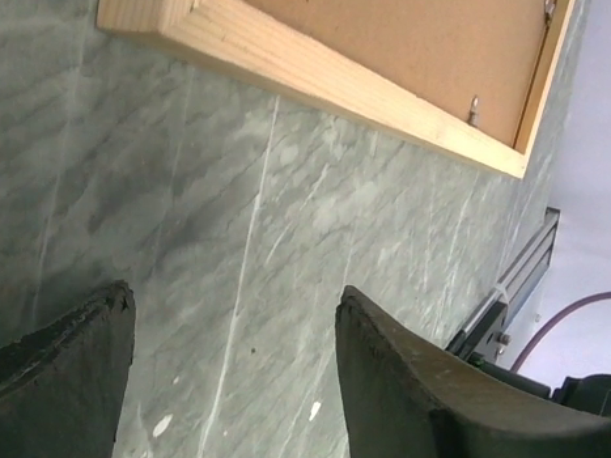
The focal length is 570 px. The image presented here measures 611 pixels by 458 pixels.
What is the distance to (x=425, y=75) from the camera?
242 millimetres

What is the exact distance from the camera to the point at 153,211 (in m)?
0.149

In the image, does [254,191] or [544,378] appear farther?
[544,378]

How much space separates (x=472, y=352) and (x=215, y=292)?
33.3cm

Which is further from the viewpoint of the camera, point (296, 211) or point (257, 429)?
point (257, 429)

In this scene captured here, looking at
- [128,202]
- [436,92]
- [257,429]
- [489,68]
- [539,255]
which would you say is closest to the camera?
[128,202]

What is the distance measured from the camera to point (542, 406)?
0.255 ft

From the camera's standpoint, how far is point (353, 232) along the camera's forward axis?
251 mm

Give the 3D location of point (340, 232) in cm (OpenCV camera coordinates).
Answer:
(1.4, 0.1, 24.2)

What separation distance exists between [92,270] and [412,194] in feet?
0.636

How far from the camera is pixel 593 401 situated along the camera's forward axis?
40.2cm

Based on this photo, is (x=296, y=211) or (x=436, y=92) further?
(x=436, y=92)

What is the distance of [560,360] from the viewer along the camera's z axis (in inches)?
28.44

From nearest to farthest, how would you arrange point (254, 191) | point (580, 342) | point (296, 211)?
point (254, 191) → point (296, 211) → point (580, 342)

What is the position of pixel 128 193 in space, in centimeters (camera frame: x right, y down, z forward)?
(-4.5, -0.9, 14.0)

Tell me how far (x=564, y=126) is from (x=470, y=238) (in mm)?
234

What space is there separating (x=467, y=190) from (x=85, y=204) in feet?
0.930

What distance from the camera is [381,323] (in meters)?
0.112

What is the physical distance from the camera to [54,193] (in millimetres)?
122

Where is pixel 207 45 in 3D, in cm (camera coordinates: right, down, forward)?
(-2.2, -4.0, 12.1)

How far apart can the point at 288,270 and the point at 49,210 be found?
0.353 ft

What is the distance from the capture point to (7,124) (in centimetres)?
10.9

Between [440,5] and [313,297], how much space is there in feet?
0.430
